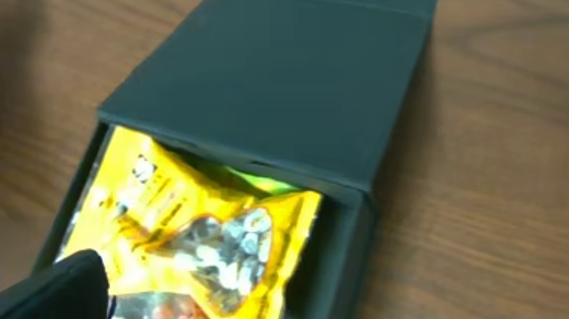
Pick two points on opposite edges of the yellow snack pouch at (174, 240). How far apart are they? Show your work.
Real size ≈ 14.6 cm
Edge pixels: (81, 209), (288, 279)
Size in the image = √((288 − 81)² + (279 − 209)²) = 219 px
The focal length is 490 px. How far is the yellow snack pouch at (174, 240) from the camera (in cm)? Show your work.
Depth = focal length × real size ÷ size in the image = 490 × 14.6 ÷ 219 = 32.7 cm
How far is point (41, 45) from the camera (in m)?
0.469
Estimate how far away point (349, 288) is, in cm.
31.4
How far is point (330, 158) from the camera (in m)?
0.301
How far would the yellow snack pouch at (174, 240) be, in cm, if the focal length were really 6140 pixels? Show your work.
Depth = focal length × real size ÷ size in the image = 6140 × 14.6 ÷ 219 = 409.3 cm
